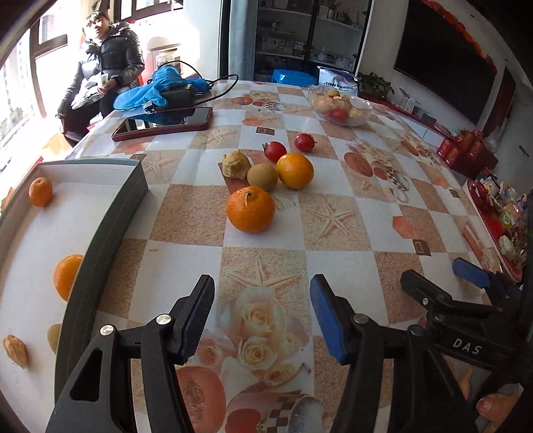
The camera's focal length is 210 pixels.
Which side of centre would the tray located at column 99, row 196 appear on in a copy of this photo wrongly mirrored left-to-right once, right or left?
=> right
After spinning the image a full circle, would the tray located at column 99, row 196 lie right or left of centre?
=> left
